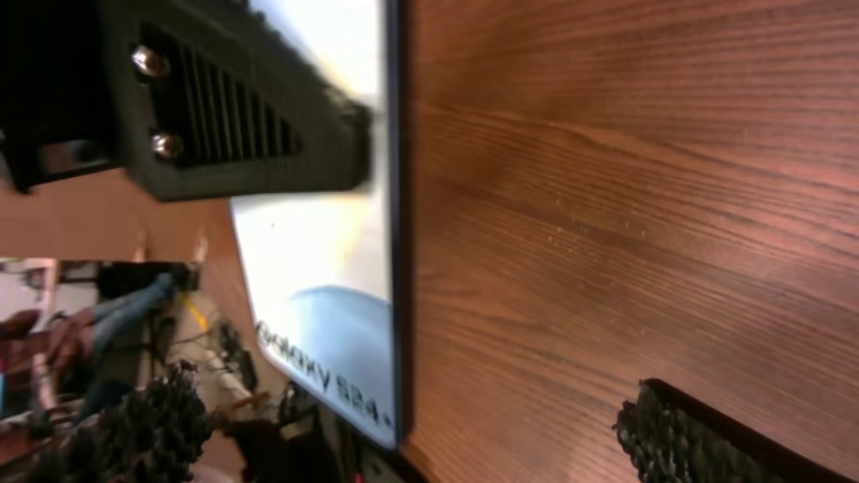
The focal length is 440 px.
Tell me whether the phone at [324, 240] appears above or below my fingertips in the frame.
Above.
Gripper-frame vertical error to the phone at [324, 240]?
Up 0.024m.
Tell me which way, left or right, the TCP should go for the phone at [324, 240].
Left.
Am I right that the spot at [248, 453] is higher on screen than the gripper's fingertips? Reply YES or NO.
NO.
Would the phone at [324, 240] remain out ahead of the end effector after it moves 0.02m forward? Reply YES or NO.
YES.
